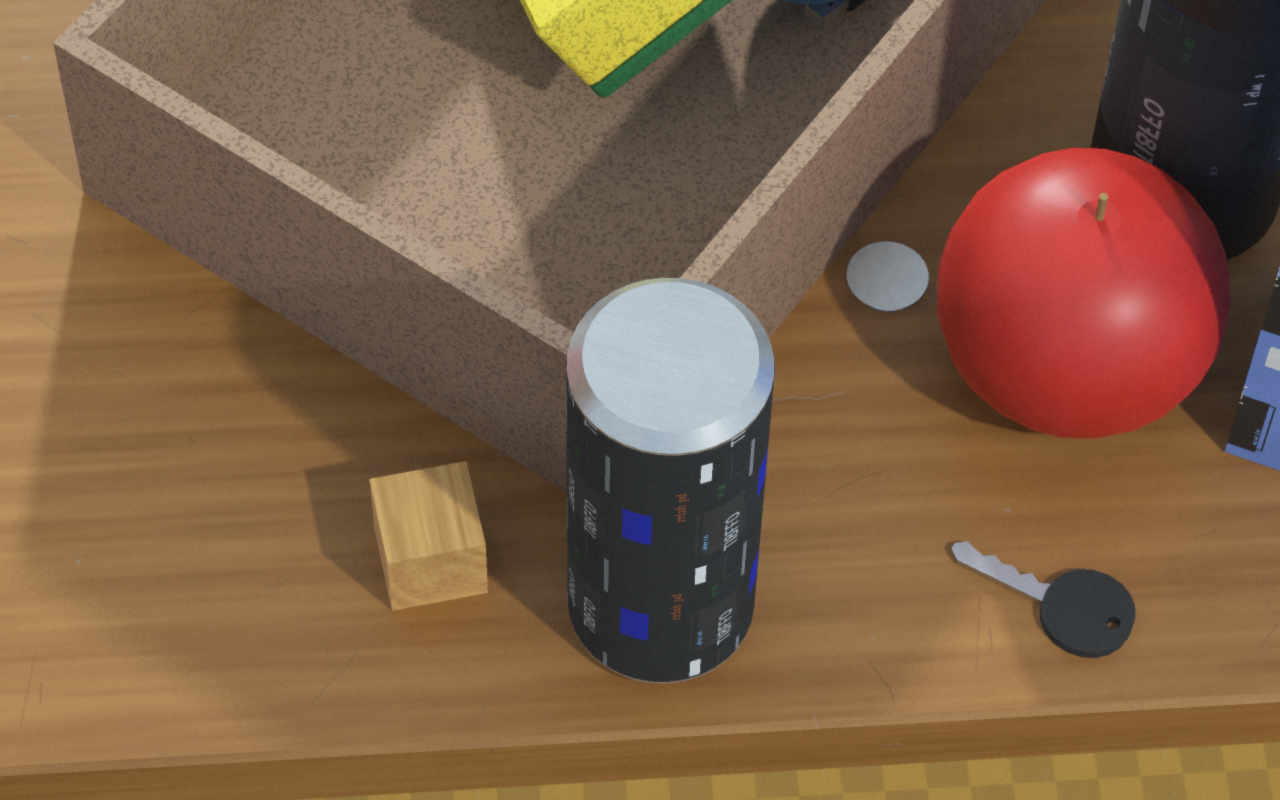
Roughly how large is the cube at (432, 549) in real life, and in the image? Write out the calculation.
Actual size ≈ 3.8 cm
Edges: (417, 470), (442, 600)
Size in the image = √((442 − 417)² + (600 − 470)²) = 132 px
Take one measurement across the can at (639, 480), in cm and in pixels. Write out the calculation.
Actual size ≈ 5.2 cm
Edges: (567, 480), (764, 480)
Size in the image = 764 − 567 = 197 px
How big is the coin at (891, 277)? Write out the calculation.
Actual size ≈ 2.5 cm
Edges: (846, 277), (928, 277)
Size in the image = 928 − 846 = 82 px
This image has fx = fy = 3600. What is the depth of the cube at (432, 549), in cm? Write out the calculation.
Depth = focal length × actual size ÷ size in the image = 3600 × 3.8 ÷ 132 = 103.6 cm
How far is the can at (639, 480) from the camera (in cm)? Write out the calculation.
Depth = focal length × actual size ÷ size in the image = 3600 × 5.2 ÷ 197 = 95.0 cm
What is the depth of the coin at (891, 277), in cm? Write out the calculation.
Depth = focal length × actual size ÷ size in the image = 3600 × 2.5 ÷ 82 = 109.8 cm
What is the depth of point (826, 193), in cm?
104.8
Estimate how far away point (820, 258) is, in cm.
107.7
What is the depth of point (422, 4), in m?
1.135
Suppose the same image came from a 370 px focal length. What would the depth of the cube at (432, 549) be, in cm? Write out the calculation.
Depth = focal length × actual size ÷ size in the image = 370 × 3.8 ÷ 132 = 10.7 cm
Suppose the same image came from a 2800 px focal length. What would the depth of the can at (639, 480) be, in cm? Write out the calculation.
Depth = focal length × actual size ÷ size in the image = 2800 × 5.2 ÷ 197 = 73.9 cm
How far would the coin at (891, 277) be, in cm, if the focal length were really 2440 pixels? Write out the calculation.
Depth = focal length × actual size ÷ size in the image = 2440 × 2.5 ÷ 82 = 74.4 cm
